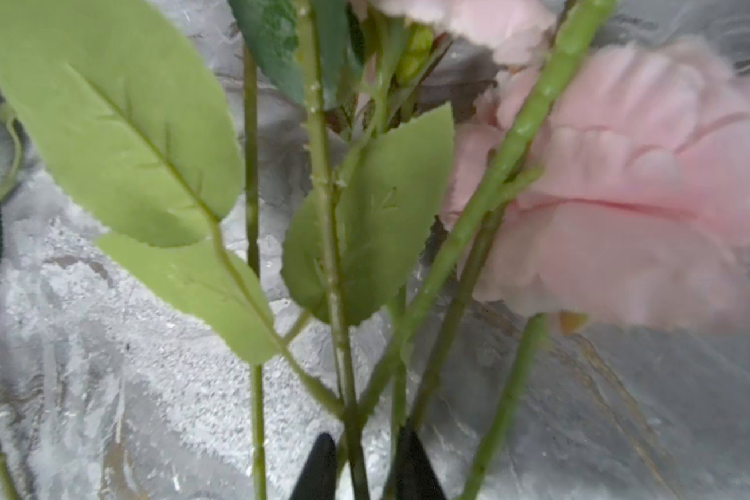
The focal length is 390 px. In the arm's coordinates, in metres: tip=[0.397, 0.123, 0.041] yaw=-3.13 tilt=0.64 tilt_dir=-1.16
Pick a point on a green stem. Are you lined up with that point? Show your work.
Green stem: pixel (533, 338)
Going straight down, the gripper lands at: (362, 454)
Offset right in the picture ≈ 0.044 m
Offset up in the picture ≈ 0.022 m
Picture right, in the arm's axes = (cos(yaw), sin(yaw)) = (cos(-3.13), sin(-3.13)) = (-1.000, -0.012)
Picture up, in the arm's axes = (-sin(yaw), cos(yaw)) = (0.012, -1.000)
Move = offset right × picture right + offset up × picture up = 0.044 × (-1.000, -0.012) + 0.022 × (0.012, -1.000) = (-0.044, -0.023) m
Target = tip + move = (0.397, 0.123) + (-0.044, -0.023) = (0.353, 0.100) m
Length of the move = √((-0.044)² + (-0.023)²) = 0.050 m
Lined up (within 0.02 m)? 0.050 ≥ 0.02, so no
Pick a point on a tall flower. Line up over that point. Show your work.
Tall flower: pixel (674, 178)
Going straight down, the gripper lands at: (362, 454)
Offset right in the picture ≈ 0.066 m
Offset up in the picture ≈ 0.057 m
Picture right, in the arm's axes = (cos(yaw), sin(yaw)) = (cos(-3.13), sin(-3.13)) = (-1.000, -0.012)
Picture up, in the arm's axes = (-sin(yaw), cos(yaw)) = (0.012, -1.000)
Move = offset right × picture right + offset up × picture up = 0.066 × (-1.000, -0.012) + 0.057 × (0.012, -1.000) = (-0.065, -0.058) m
Target = tip + move = (0.397, 0.123) + (-0.065, -0.058) = (0.332, 0.065) m
Length of the move = √((-0.065)² + (-0.058)²) = 0.087 m
Lined up before moving (within 0.02 m)? 0.087 ≥ 0.02, so no
